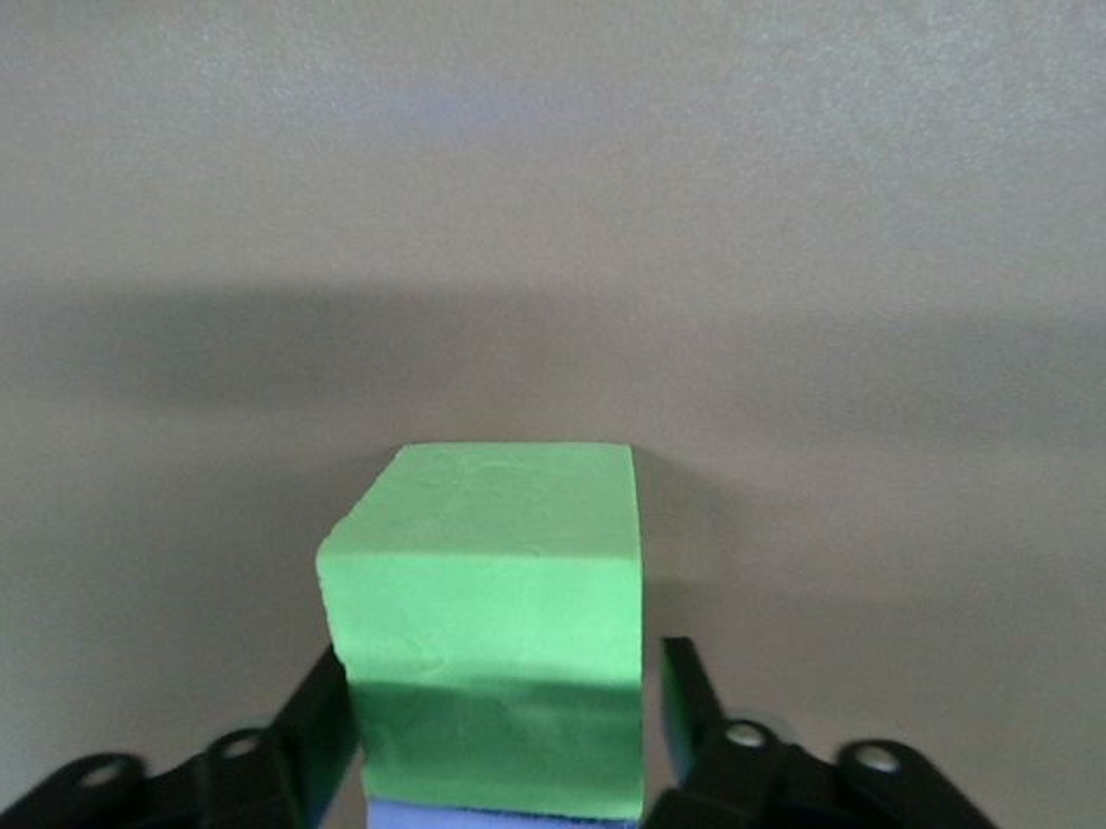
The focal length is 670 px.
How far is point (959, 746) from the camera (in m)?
0.195
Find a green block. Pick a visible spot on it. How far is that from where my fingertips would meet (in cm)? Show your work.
Where the fingertips would meet: pixel (513, 660), depth ≈ 16.4 cm
Green block: pixel (486, 624), depth ≈ 12.6 cm
Ahead = object depth − fingertip depth = 12.6 − 16.4 = -3.8 cm
Right of the fingertips ≈ -0.3 cm
Down from the fingertips ≈ -2.1 cm
Distance = √(ahead² + right² + down²) = √((-3.8)² + (-0.3)² + (-2.1)²) = 4.4 cm
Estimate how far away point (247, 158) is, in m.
0.163
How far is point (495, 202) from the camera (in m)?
0.162
